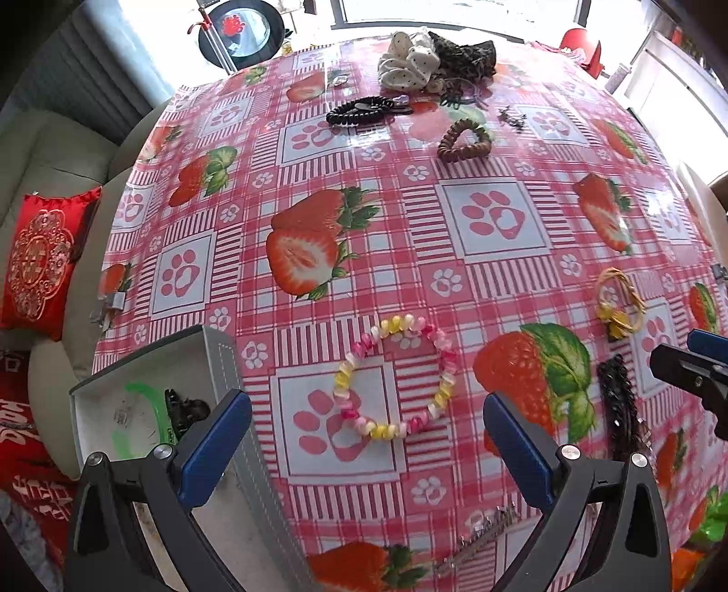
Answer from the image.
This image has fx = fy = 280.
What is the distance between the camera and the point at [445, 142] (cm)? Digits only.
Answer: 20
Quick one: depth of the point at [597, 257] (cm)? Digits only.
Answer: 16
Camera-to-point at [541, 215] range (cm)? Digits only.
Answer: 18
